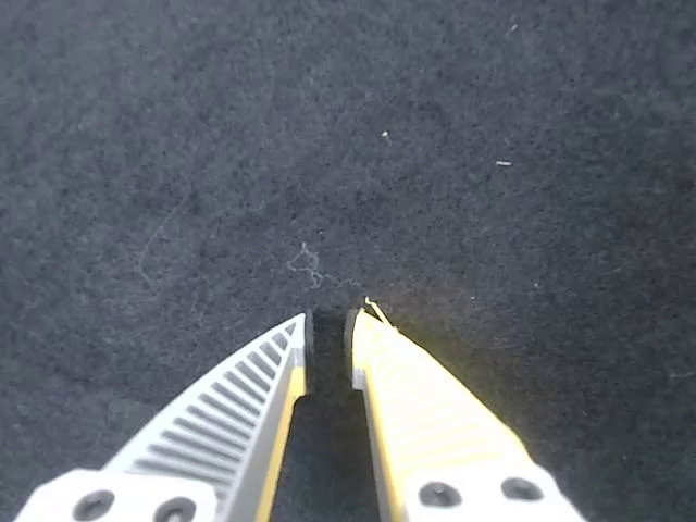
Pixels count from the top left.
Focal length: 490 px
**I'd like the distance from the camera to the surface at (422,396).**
~95 mm.

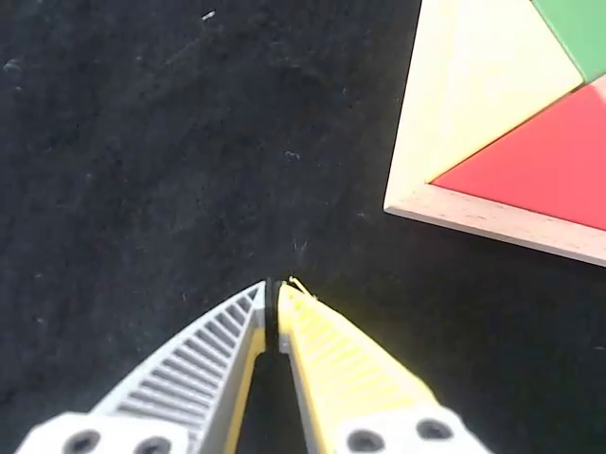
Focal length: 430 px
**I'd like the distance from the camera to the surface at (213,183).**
~140 mm.

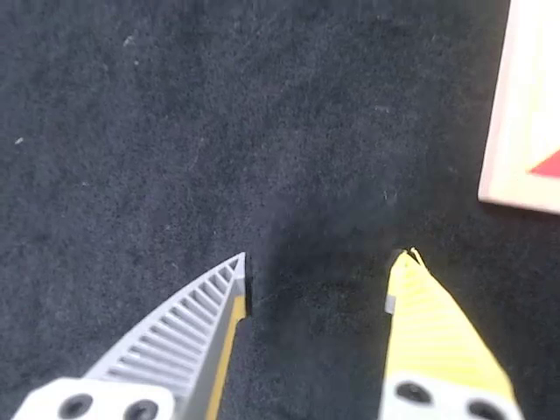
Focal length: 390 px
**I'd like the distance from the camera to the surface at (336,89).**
~146 mm.

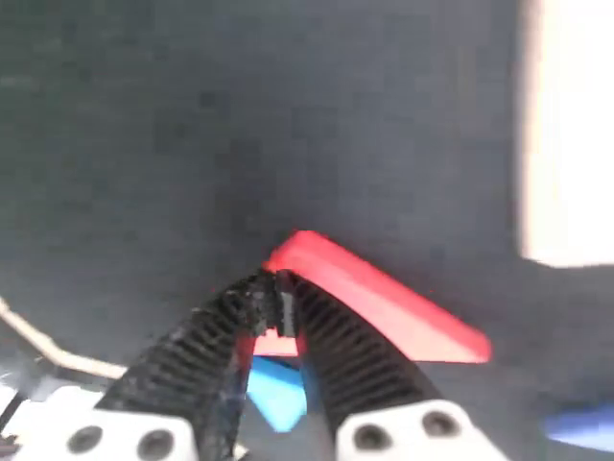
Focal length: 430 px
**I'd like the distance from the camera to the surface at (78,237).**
~136 mm.

